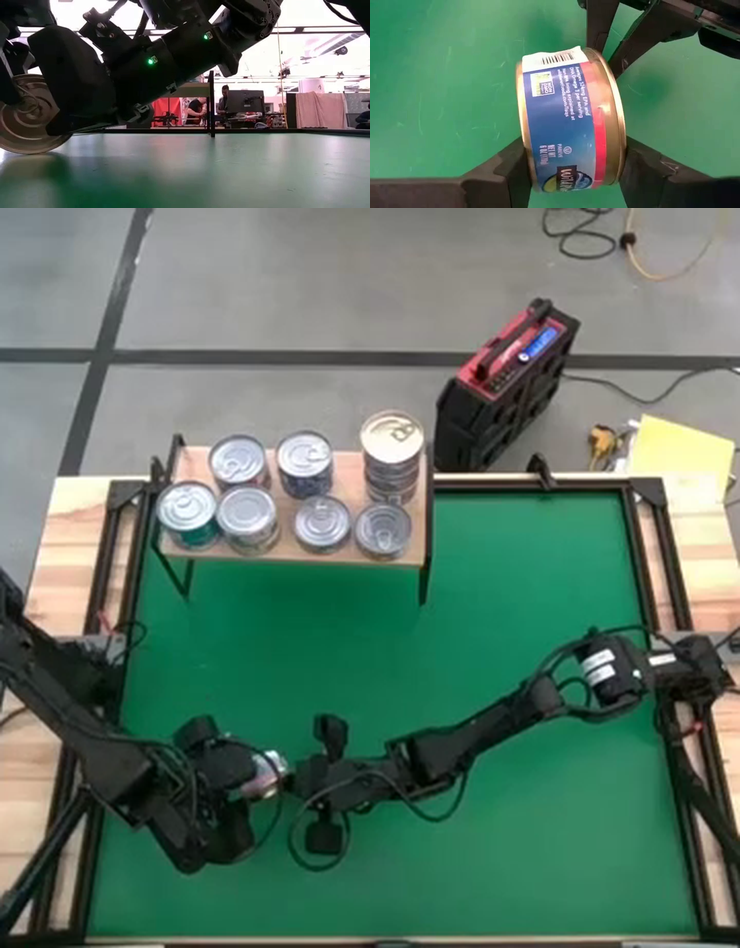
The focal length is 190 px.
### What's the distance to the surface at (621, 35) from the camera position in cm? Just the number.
18

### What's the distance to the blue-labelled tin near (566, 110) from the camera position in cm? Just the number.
8

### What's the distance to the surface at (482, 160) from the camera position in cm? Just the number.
15

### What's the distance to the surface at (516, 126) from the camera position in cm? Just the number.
16

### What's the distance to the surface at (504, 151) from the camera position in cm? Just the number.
8

